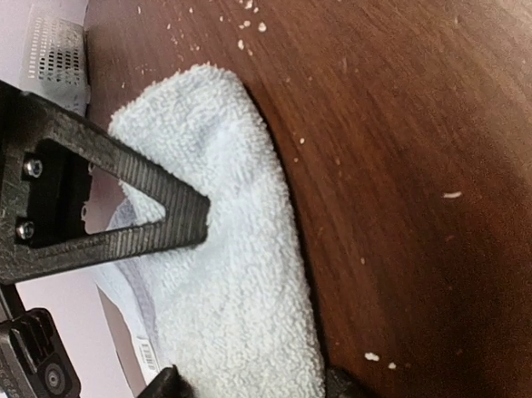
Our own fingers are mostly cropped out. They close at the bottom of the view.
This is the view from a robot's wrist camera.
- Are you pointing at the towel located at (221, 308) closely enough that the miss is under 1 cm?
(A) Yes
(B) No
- (B) No
